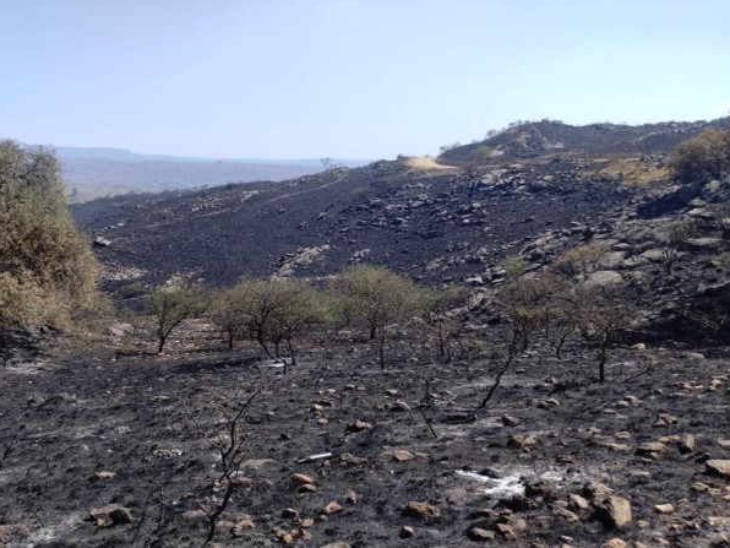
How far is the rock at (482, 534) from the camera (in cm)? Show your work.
Endpoints: (466, 532), (495, 537)
Real size: about 34.6 cm
Apparent size = sqrt((495 - 466)^2 + (537 - 532)^2) = 29 px
Focal length: about 610 px
Distance = focal length * real size / apparent size = 610 * 34.6 / 29 = 727.8 cm
